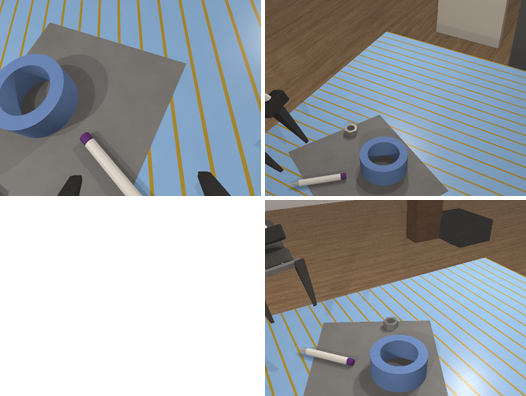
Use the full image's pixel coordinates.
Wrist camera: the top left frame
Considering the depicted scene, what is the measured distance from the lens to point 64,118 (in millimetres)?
278

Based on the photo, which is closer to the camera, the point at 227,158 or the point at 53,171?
the point at 227,158

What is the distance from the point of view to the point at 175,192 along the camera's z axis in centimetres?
23.5

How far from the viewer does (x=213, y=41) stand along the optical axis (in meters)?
0.306

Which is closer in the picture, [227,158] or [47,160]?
[227,158]

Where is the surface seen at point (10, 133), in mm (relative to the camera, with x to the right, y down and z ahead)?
(-183, 54, 298)

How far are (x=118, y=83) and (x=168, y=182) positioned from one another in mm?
154

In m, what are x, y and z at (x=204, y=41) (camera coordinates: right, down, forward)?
(0.115, -0.087, 0.308)

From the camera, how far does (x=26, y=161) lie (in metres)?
0.277

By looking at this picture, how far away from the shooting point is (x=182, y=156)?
0.817 feet

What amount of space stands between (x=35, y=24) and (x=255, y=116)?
0.405 metres

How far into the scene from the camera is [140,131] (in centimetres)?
26.9

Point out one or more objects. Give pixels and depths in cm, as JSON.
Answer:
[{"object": "marker", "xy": [113, 170], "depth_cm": 24.0}]

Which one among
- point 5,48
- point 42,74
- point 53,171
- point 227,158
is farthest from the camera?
point 5,48

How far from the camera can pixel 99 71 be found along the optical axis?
1.038ft

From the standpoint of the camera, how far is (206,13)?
32.8 cm

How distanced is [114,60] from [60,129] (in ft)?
0.442

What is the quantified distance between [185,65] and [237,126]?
0.109 m
